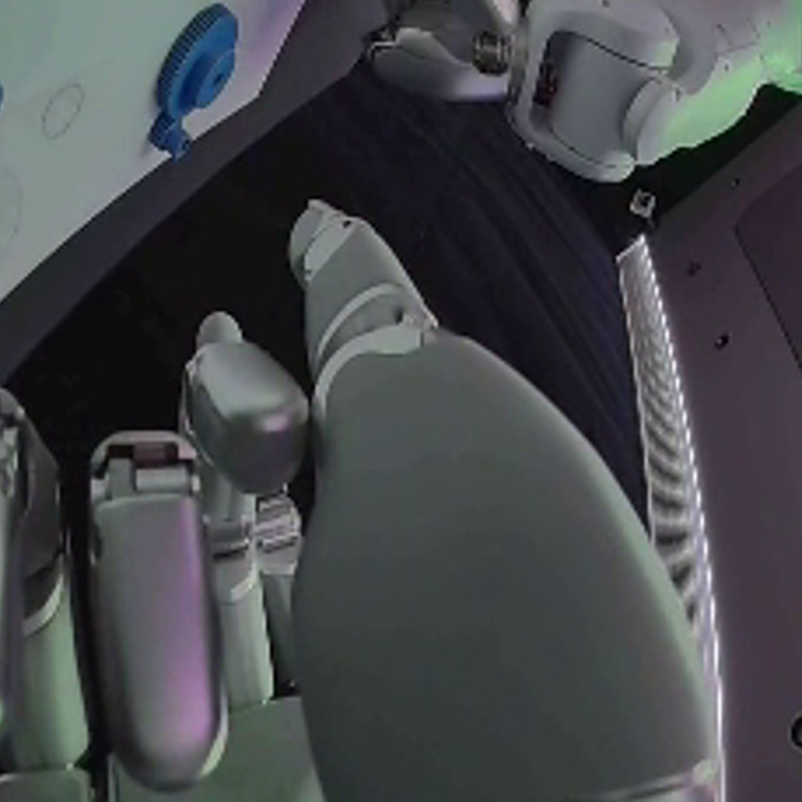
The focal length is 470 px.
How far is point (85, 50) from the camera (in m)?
0.15
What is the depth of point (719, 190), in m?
2.08
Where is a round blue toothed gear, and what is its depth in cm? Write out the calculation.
Position in the image: (201, 64)
Opposite edges: (154, 140), (229, 14)
Apparent span = √((229 − 154)² + (140 − 14)²) = 147 px
Physical span ≈ 7.5 cm
Depth = focal length × physical span ÷ apparent span = 470 × 7.5 ÷ 147 = 24.0 cm
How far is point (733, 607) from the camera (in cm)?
110.6
